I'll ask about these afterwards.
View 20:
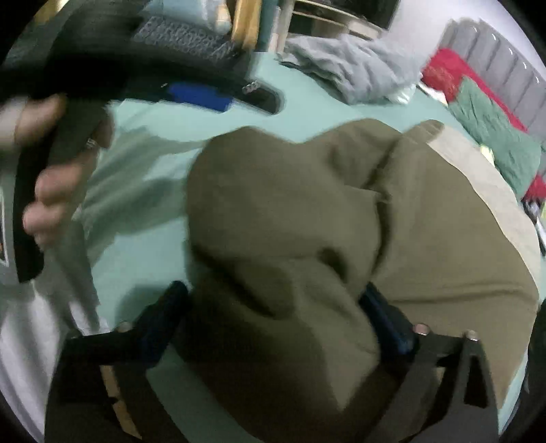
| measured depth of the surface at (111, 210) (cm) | 14.5 |
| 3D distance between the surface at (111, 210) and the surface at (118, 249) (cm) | 3.8 |
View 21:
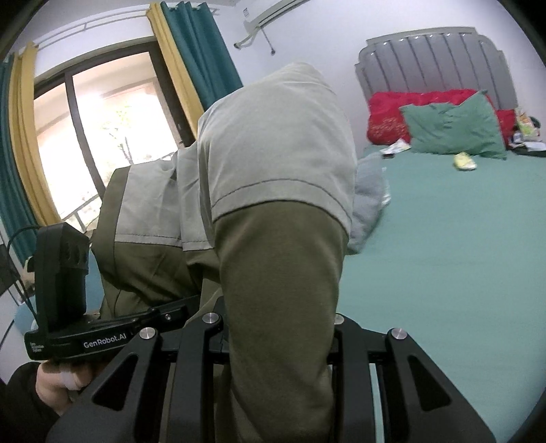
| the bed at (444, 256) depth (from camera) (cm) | 31.9 |
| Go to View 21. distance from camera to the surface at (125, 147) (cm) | 147.9 |
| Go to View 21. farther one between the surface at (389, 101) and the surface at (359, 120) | surface at (359, 120) |
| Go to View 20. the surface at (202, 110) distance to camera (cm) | 23.4 |
